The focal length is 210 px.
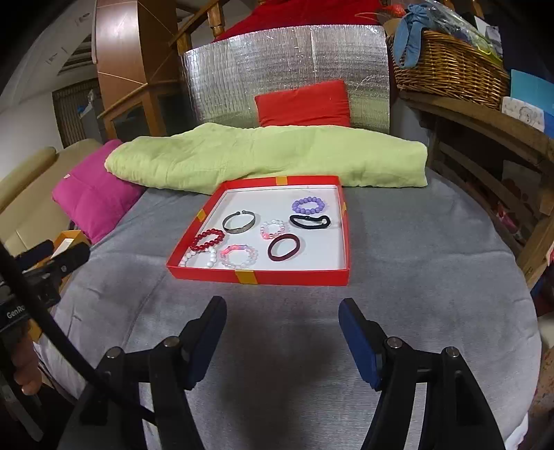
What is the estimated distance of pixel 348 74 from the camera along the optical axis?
68.5 cm

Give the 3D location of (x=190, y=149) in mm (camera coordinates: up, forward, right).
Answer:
(278, 545, -268)

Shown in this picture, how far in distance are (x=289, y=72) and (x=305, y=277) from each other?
37.56 inches

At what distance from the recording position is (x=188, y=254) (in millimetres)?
338

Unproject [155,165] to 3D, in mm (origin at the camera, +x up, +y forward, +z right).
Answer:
(206, 459, -329)

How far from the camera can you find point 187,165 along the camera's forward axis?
1.505 feet

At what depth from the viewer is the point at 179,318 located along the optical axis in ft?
0.82

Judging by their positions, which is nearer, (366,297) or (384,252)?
(366,297)

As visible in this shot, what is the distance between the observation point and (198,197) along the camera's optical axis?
51.1cm

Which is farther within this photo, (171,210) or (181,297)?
(171,210)

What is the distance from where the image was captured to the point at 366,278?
0.26 m

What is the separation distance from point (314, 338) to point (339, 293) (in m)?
0.07

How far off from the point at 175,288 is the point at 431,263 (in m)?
0.40

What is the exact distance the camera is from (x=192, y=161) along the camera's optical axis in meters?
0.46

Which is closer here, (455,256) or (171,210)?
(455,256)

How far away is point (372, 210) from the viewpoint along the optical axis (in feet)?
1.25

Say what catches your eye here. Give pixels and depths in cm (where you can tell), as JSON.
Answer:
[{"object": "green blanket", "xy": [277, 156], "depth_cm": 46.5}, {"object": "red tray", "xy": [287, 277], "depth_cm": 26.1}, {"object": "red bead bracelet", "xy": [207, 239]}, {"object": "purple bracelet", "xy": [309, 204]}, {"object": "metal cuff", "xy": [240, 223], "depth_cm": 39.0}]

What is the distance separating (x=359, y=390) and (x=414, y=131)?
1.12 m
